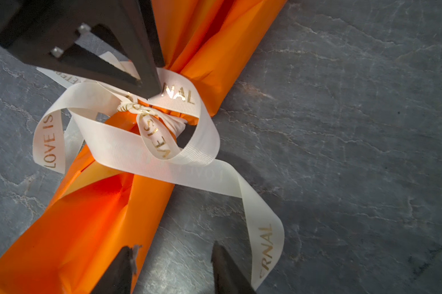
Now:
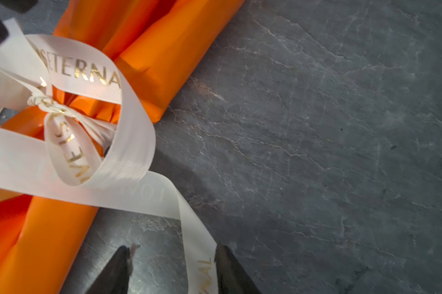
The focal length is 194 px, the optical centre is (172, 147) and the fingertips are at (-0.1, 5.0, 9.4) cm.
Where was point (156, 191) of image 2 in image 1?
[216, 173]
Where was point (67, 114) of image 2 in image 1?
[152, 113]
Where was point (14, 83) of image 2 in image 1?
[106, 95]
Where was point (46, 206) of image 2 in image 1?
[143, 181]
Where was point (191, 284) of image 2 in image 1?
[254, 252]
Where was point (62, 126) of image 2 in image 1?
[149, 122]
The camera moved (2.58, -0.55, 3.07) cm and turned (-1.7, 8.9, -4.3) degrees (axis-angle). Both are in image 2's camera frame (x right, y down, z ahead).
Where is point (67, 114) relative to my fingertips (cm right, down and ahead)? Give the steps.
In image 1: (152, 113)
Lens distortion: small
With the camera's turn undone = (152, 113) rotated by (1.7, -8.9, 4.3) degrees = (124, 103)
Shift in x = 124 - 67 = 57 px
Pixels from centre = 124 - 172 = -48 px
Depth = (focal length * move right - pixels from centre * move ahead) / shift = (194 * 2.58 - (-48) * 3.07) / 57 = (500.52 - (-147.36)) / 57 = 647.88 / 57 = 11.4 cm
Right of the camera = (x - centre x) * depth / focal length = (67 - 172) * 11.4 / 194 = -6.2 cm
Down from the camera = (y - centre y) * depth / focal length = (114 - 147) * 11.4 / 194 = -1.9 cm
From the fingertips = (right, down, depth) - fingertips = (-6.2, -1.9, 11.4) - (-0.1, 5.0, 9.4) = (-6.1, -6.9, 2.0) cm
Between the fingers? no
